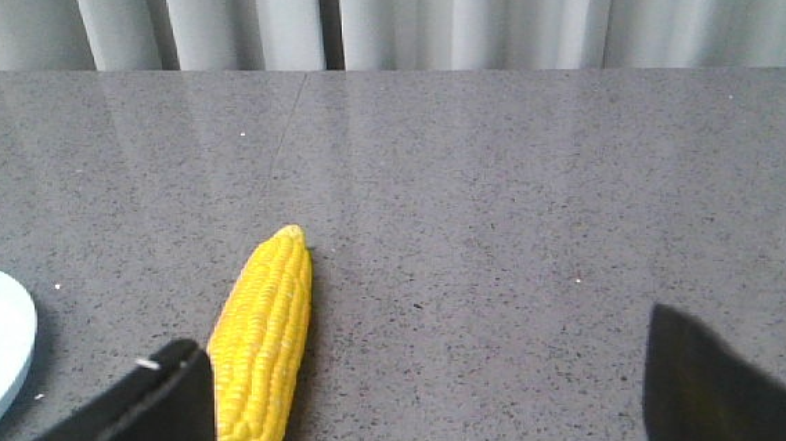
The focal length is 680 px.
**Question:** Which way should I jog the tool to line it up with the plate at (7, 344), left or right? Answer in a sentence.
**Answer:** Relative to the end effector, the plate at (7, 344) falls on the left.

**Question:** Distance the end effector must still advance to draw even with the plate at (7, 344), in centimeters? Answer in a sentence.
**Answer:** Depth-wise, along the approach, the plate at (7, 344) lies in front of the fingers by 23.4 cm.

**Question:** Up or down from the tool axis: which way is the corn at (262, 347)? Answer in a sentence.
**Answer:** For pointing at the corn at (262, 347), the required vertical shift in the gripper's frame is down.

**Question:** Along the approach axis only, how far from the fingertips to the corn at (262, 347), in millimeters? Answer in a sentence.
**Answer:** Projected onto the approach axis, the distance from the fingertips to the corn at (262, 347) comes to 188 mm.

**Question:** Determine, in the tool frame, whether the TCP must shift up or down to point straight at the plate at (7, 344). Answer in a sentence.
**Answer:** For pointing at the plate at (7, 344), the required vertical shift in the gripper frame is down.

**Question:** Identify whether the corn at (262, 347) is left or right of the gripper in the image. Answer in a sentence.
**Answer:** Compared with the jaws, the corn at (262, 347) is off to the left.

